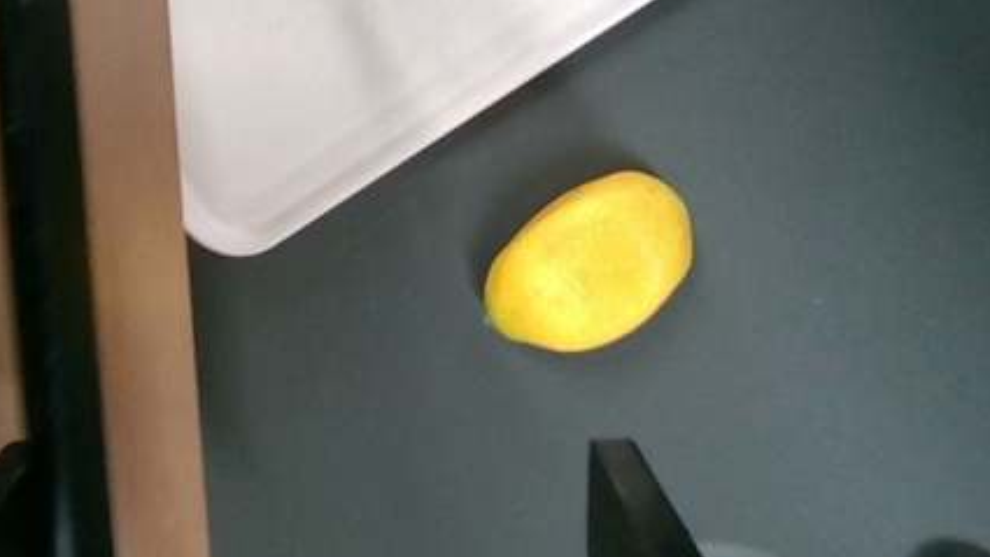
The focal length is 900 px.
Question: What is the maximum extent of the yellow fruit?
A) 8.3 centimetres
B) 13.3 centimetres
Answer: A

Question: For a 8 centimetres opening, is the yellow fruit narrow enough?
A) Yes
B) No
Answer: A

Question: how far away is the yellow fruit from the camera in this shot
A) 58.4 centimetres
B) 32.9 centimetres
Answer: B

